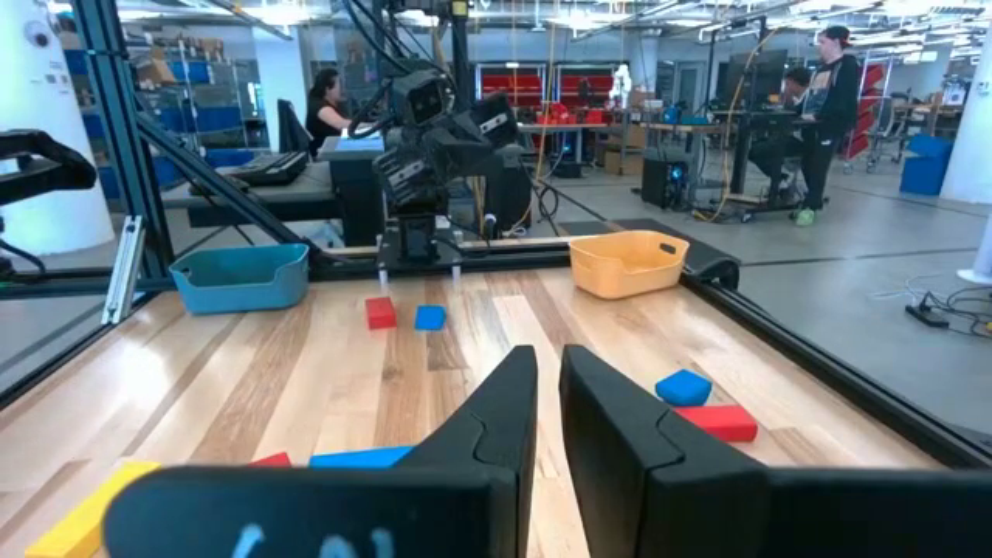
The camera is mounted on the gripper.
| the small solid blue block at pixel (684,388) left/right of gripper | right |
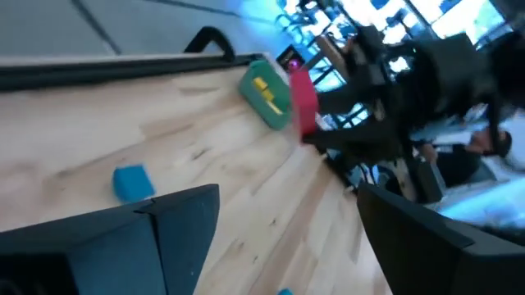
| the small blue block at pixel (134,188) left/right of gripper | left |
